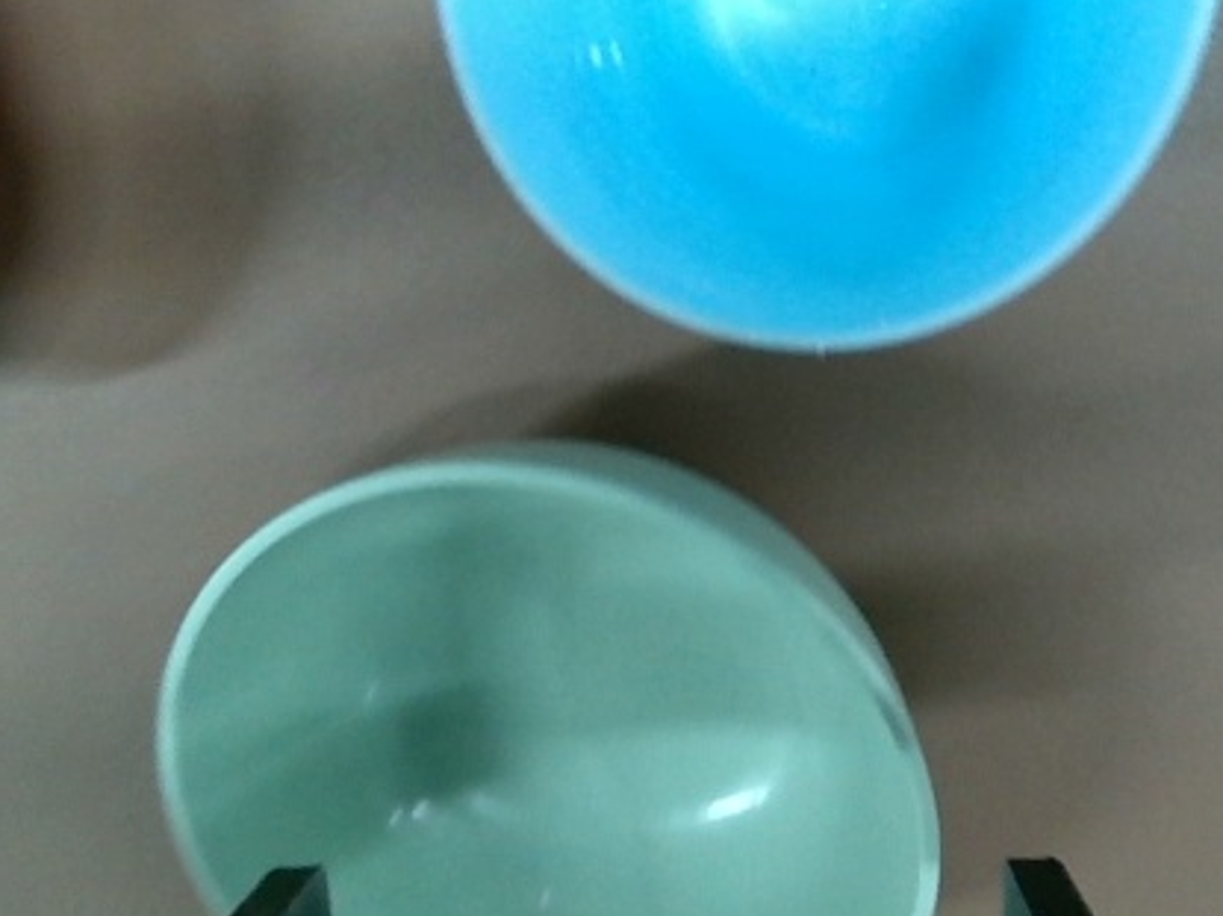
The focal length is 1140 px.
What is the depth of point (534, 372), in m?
0.221
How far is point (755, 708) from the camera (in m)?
0.222
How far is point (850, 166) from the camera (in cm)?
18.5
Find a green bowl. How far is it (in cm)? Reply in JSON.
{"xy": [579, 728], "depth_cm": 23.5}
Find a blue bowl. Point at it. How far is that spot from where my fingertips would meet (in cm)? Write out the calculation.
Where the fingertips would meet: at (671, 876), depth ~ 16.4 cm
Blue bowl: at (829, 36), depth ~ 18.4 cm
Forward = object depth - fingertip depth = 18.4 - 16.4 = 2.0 cm
Right of the fingertips ~ 2.4 cm
Down from the fingertips ~ -12.8 cm
Straight-line distance = sqrt(forward**2 + right**2 + down**2) = sqrt(2.0**2 + 2.4**2 + (-12.8)**2) = 13.2 cm
